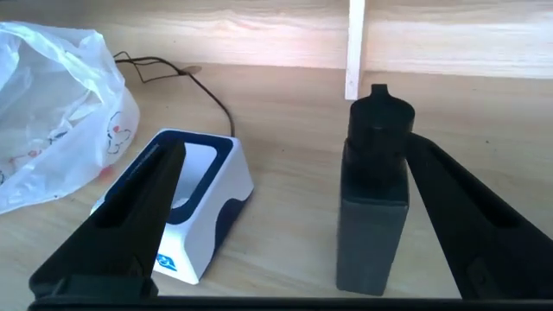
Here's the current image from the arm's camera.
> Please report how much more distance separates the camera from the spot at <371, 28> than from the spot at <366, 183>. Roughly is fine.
Around 29 cm.
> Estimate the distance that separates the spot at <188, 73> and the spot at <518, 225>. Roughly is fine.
Around 57 cm.
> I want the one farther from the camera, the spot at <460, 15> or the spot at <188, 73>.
The spot at <188, 73>.
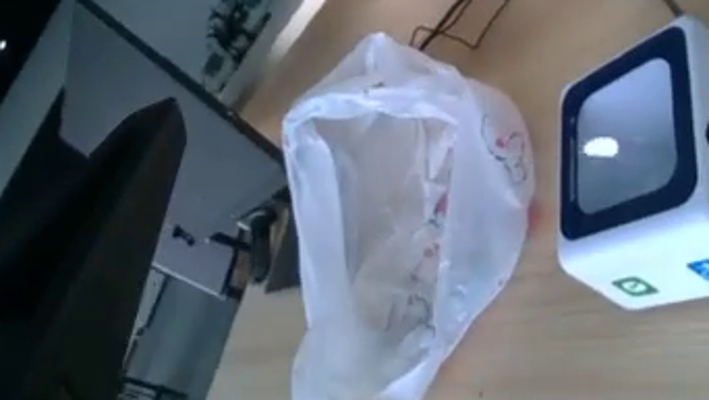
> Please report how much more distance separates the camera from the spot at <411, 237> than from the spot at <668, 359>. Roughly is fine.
Around 32 cm.
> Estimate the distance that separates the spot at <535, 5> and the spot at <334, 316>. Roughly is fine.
Around 34 cm.
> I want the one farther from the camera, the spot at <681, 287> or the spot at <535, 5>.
The spot at <535, 5>.
